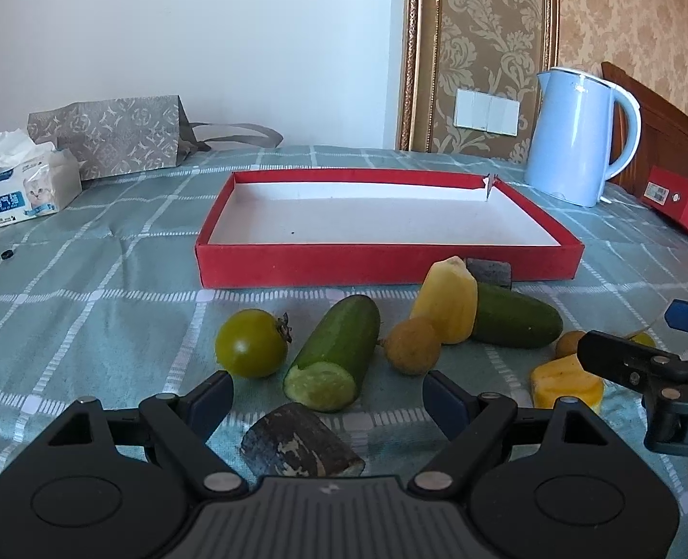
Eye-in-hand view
[request] Give me the depth of the spot at (397, 183). [cm] Leave out the unit.
[reply] 40.7
[request] What's the distance from my viewpoint to the spot at (339, 191) in cm? Leave out the unit.
[reply] 39.9
[request] Quick sanity check: the spot at (148, 93) more than 30 cm out from the camera?
[reply] Yes.
[request] The spot at (312, 381) or the spot at (478, 303), which one's closer?
[reply] spot at (312, 381)
[request] How far away from the viewer does the spot at (400, 375) sit in cm? Leave out the unit.
[reply] 18.5
[request] What's the range from the camera to the spot at (414, 74) in cm? Leave out the unit.
[reply] 66.0
[request] Checking: how far is the spot at (478, 303) from the spot at (312, 381) in cm? Leave out the unit.
[reply] 10.4
